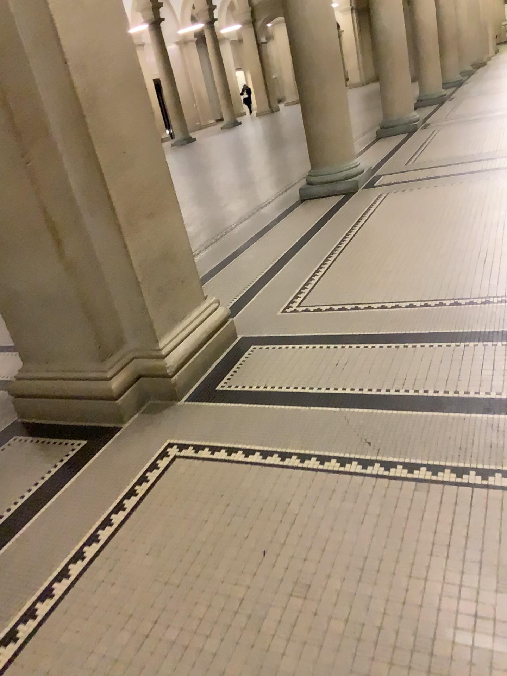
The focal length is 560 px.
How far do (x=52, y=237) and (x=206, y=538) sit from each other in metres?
1.51

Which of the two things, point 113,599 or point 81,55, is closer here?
point 113,599

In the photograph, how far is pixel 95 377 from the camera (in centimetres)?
273

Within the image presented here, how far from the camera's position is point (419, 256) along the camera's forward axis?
13.0 feet

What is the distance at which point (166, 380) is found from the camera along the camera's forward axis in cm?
289

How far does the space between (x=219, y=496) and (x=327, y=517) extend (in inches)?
17.0

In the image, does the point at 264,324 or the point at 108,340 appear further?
the point at 264,324

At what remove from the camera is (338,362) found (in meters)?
2.82

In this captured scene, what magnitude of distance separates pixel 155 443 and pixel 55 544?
62cm

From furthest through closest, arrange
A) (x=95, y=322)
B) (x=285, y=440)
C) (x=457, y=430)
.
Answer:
(x=95, y=322)
(x=285, y=440)
(x=457, y=430)

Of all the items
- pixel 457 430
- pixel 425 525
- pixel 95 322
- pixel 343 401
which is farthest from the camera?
pixel 95 322

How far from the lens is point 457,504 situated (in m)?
1.77

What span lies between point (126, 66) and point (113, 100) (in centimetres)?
21

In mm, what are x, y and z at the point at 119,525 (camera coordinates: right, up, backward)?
(-484, -707, -2037)

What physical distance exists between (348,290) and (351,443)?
1.63 meters

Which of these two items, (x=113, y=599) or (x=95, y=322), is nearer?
(x=113, y=599)

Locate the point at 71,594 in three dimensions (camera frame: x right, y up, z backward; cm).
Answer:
(-57, -83, -177)

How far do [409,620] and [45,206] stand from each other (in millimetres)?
2135

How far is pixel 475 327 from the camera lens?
2793mm

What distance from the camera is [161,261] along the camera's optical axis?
115 inches

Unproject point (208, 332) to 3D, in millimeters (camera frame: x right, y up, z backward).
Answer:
(-248, -12, -3188)

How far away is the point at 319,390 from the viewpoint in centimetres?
260

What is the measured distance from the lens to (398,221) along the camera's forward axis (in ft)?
16.0
